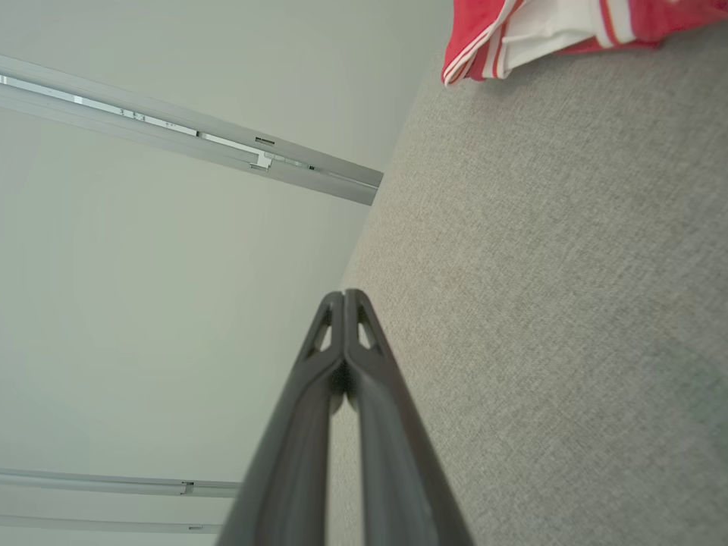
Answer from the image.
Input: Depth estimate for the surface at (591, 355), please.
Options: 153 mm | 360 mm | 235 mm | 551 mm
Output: 153 mm
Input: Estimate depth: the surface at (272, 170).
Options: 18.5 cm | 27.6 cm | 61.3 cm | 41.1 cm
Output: 61.3 cm
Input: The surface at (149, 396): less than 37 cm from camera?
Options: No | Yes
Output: No
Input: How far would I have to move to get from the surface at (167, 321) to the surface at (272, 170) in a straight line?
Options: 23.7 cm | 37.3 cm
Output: 37.3 cm
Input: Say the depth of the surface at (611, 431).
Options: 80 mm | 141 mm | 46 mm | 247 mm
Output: 141 mm
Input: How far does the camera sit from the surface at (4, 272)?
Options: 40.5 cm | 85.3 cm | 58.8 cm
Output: 58.8 cm
